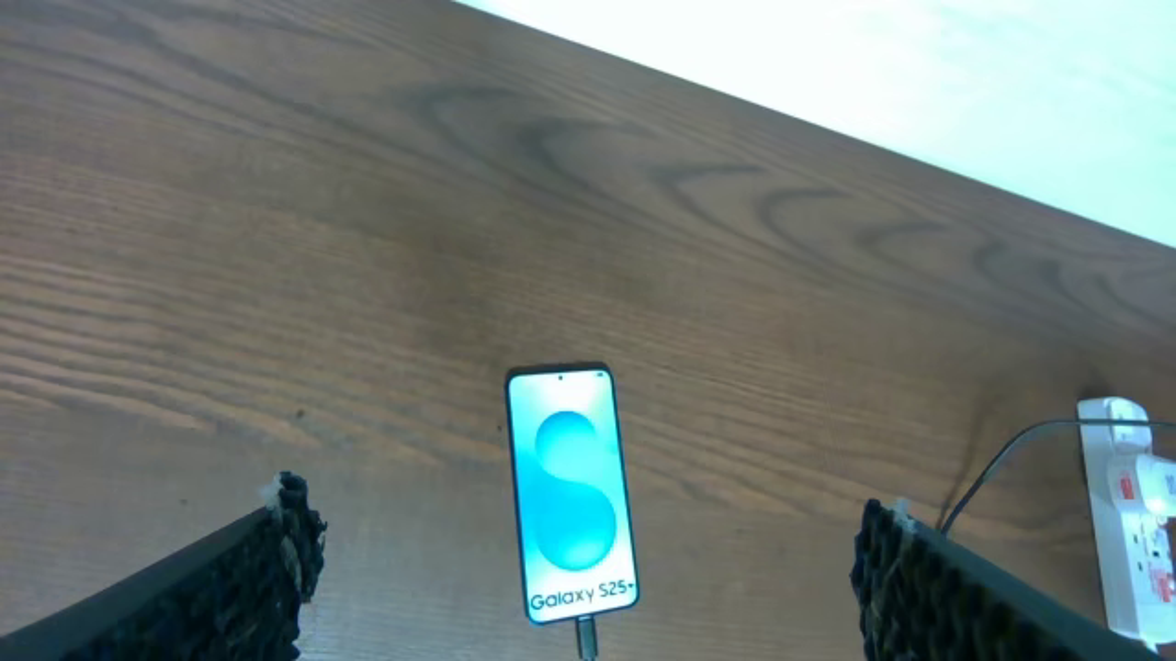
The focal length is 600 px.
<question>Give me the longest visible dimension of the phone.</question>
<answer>The length of the phone is about 0.160 m.</answer>
